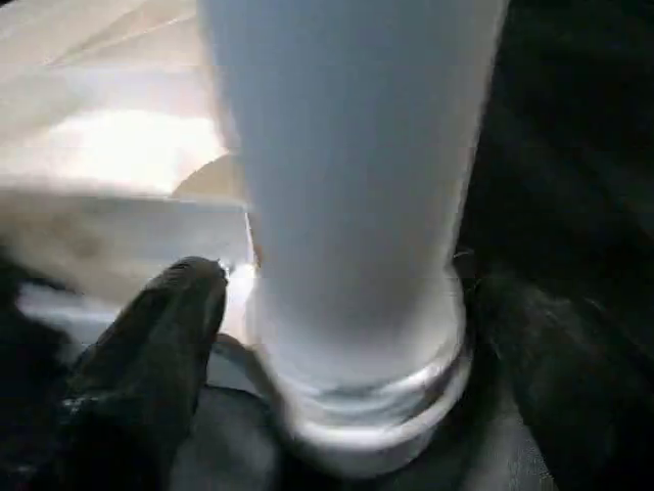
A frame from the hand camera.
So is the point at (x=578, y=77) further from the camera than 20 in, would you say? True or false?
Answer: False
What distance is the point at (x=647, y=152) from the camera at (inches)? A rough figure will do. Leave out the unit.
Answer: 9
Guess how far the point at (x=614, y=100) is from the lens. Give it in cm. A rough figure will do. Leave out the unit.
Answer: 26
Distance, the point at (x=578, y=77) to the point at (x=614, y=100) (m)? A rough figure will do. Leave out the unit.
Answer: 0.04
